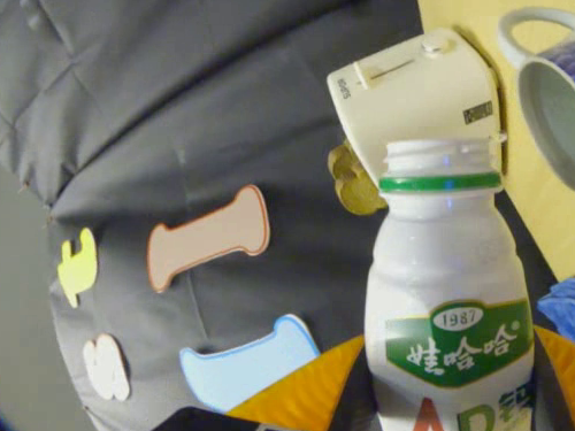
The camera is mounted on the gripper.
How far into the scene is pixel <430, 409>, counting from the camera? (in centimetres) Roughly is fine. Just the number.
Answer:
9
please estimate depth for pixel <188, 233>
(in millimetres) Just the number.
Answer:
731
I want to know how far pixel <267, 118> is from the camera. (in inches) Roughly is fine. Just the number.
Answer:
29
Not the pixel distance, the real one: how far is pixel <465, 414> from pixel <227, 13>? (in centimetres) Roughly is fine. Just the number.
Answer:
61
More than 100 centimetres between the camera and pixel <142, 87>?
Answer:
No.
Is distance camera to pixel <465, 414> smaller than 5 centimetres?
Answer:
No.
